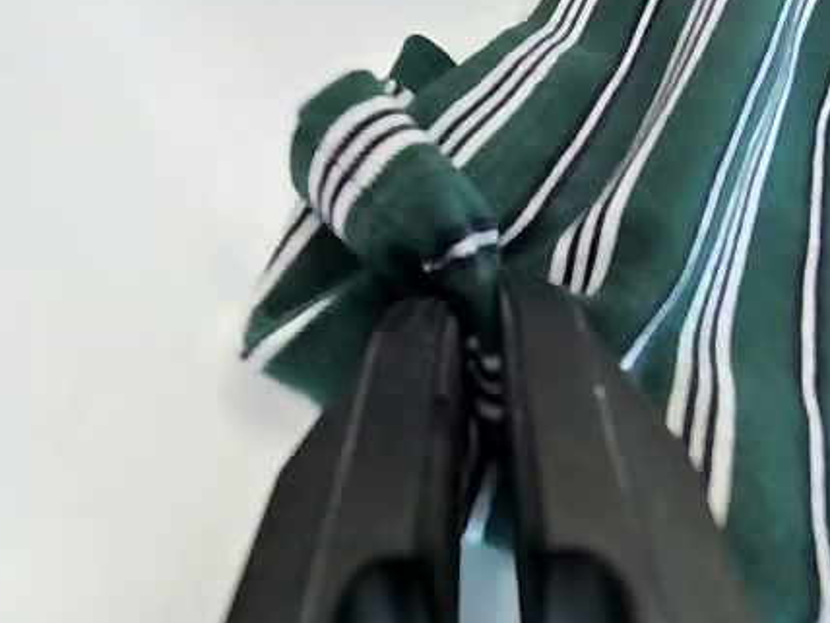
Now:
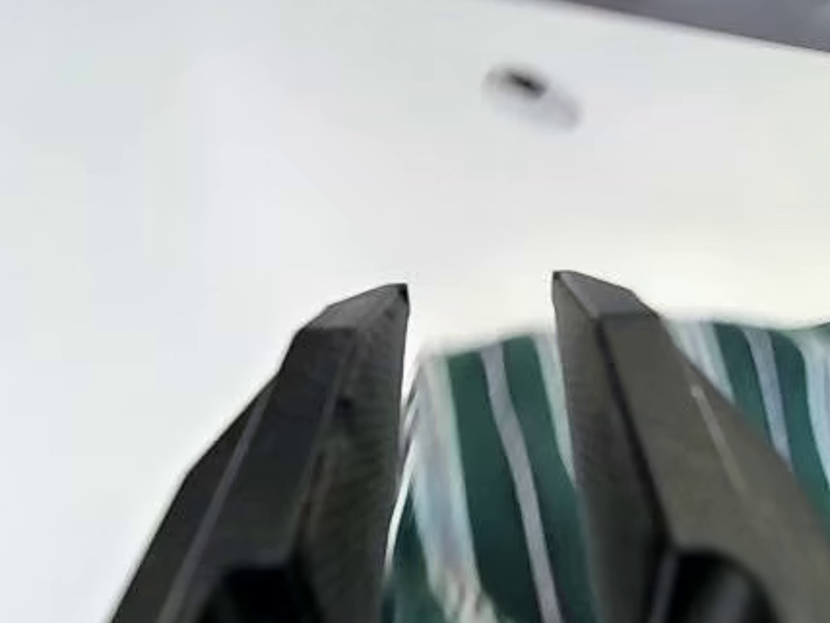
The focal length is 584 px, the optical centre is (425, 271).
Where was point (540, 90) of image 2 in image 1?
out of view
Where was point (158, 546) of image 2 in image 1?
on the gripper
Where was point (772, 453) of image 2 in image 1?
on the gripper
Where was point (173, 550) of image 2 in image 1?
on the gripper
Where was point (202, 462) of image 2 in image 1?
on the gripper
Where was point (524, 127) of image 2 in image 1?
out of view
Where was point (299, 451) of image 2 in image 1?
on the gripper
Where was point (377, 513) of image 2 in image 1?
on the gripper
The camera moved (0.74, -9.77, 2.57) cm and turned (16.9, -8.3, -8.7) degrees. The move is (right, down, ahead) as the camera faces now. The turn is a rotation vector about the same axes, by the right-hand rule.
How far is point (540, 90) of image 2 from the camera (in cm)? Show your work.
Match in image 1: out of view, so can't triangulate
Depth by eye ≈ 40.7 cm
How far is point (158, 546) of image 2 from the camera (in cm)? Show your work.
Match in image 1: it moves with the camera, so can't triangulate
Depth by eye ≈ 6.0 cm
